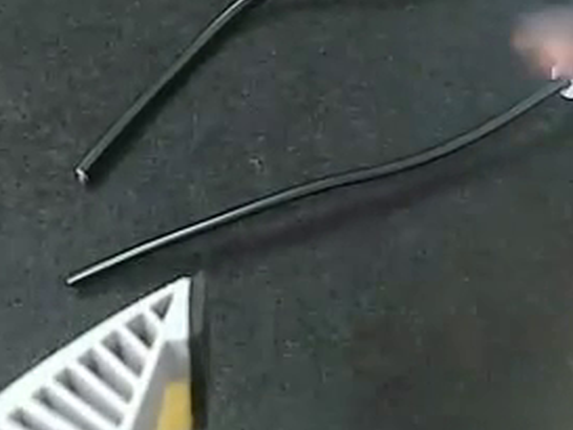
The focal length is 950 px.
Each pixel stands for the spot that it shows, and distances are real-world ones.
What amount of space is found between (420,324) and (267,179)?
0.164ft

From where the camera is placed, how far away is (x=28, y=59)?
9.63 inches

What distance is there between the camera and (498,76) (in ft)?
0.817

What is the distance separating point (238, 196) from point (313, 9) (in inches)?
2.37

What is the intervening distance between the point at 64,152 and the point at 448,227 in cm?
9.5

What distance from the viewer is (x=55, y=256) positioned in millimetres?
222

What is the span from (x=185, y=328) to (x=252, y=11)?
15.7cm

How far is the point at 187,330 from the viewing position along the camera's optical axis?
0.372 feet

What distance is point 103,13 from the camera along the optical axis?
252 millimetres

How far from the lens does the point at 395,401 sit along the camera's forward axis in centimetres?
21.1

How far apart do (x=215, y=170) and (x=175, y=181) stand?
10 mm

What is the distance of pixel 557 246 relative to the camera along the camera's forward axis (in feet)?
0.751

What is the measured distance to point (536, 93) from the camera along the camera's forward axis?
23.4 cm

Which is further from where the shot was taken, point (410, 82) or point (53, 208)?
point (410, 82)

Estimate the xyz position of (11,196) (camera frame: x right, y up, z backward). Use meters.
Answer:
(-0.066, 0.004, -0.228)

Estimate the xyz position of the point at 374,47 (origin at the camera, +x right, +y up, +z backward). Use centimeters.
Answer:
(2.3, 4.5, -25.1)

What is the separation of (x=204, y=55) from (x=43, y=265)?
69 millimetres

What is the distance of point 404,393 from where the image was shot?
0.212 m

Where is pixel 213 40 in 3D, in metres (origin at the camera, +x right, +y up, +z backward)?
(-0.020, 0.046, -0.250)

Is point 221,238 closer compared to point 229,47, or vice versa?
point 221,238
